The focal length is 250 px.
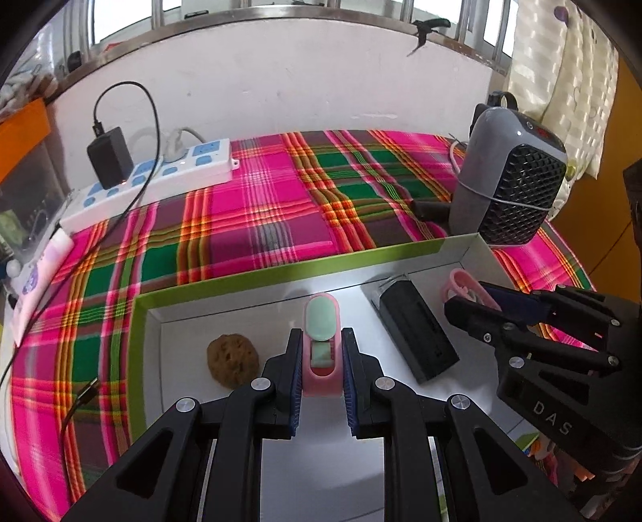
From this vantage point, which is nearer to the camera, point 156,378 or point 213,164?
point 156,378

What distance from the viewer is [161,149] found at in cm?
31.8

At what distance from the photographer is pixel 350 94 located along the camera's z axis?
34.9 centimetres

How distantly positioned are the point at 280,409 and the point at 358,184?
0.763ft

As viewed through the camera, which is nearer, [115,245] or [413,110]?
[115,245]

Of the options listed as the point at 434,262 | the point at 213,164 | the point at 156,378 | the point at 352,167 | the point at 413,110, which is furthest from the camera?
the point at 413,110

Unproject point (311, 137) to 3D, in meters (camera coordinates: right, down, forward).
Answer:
(-0.014, -0.198, 0.323)

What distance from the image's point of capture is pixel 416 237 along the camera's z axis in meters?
0.207

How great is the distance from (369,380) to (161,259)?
0.183 meters

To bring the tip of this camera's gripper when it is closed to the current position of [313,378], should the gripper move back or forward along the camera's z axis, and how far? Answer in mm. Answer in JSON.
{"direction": "back", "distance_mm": 34}

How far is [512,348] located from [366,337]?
87 mm

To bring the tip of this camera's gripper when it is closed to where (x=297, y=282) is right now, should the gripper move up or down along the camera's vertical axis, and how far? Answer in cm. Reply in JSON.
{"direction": "up", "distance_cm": 2.9}

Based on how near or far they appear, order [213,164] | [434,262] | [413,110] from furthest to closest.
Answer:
[413,110] > [213,164] > [434,262]

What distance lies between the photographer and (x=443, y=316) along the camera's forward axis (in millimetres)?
156

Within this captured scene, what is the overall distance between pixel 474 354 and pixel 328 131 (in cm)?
35.4

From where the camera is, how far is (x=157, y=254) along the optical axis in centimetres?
17.8

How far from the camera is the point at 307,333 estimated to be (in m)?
0.107

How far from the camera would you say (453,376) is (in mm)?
131

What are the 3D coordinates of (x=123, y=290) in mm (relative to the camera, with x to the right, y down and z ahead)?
(-162, 14, 155)

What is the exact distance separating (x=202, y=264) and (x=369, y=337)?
0.430 feet

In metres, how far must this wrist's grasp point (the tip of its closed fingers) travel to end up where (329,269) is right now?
0.039

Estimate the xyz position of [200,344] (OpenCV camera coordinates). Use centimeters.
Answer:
(-7.5, 4.4, 13.5)

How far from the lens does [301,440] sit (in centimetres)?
10.8

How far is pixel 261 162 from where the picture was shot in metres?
0.271

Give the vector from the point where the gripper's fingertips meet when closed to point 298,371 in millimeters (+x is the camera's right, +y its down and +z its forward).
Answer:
(-8, 3, -42)

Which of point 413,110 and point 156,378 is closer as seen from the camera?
point 156,378

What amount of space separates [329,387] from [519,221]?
20.5 centimetres
